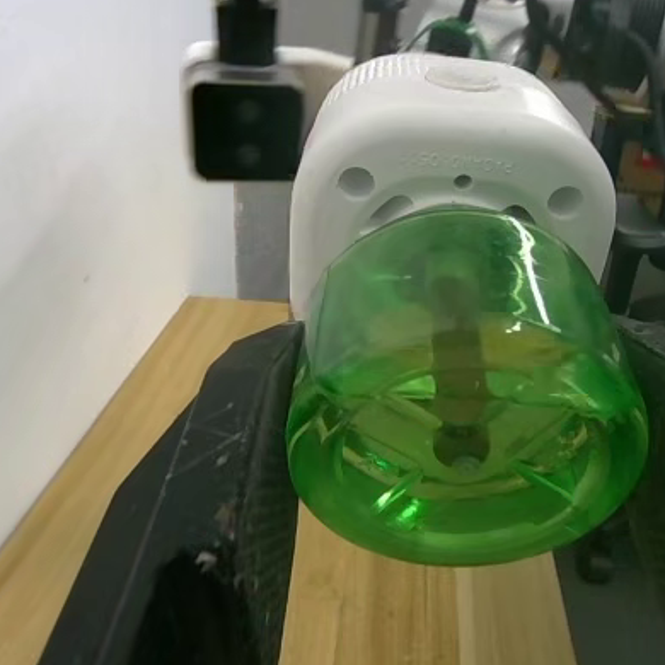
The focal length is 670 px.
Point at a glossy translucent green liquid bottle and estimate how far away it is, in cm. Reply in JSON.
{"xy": [468, 425], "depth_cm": 7.5}
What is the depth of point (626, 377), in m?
0.075
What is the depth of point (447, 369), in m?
0.071
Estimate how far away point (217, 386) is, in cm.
7.4
